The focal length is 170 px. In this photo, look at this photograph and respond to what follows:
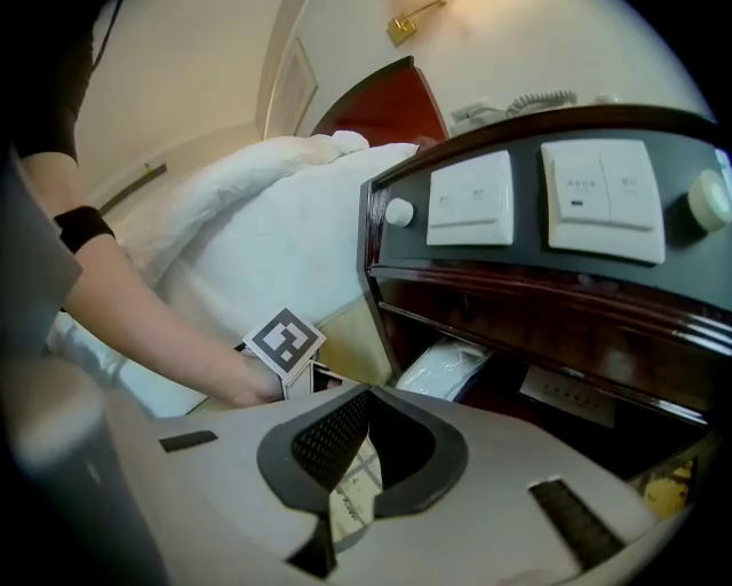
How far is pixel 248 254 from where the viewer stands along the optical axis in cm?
23.0

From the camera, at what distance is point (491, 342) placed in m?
0.150

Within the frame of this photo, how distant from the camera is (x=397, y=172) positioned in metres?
0.212

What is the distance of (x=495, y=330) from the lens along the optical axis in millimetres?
142

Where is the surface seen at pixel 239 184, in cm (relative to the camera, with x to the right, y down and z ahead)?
(-18.7, -16.4, 19.3)

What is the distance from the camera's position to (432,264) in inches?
7.20

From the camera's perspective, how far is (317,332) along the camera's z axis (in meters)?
0.193

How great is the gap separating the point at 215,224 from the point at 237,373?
0.204 meters

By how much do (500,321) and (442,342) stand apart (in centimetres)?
19.9

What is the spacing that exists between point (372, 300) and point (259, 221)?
0.233m

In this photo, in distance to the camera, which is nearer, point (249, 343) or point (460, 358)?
point (249, 343)

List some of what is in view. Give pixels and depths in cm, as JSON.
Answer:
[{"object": "wrapped slipper", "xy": [440, 370], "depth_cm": 28.2}]

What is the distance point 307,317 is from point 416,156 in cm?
30.3

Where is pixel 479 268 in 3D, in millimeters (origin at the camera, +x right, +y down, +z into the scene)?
(103, -26, 141)

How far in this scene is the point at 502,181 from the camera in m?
0.106

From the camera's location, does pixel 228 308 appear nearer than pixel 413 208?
No

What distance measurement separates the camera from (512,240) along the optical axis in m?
0.111

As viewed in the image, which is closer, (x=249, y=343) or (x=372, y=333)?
(x=249, y=343)
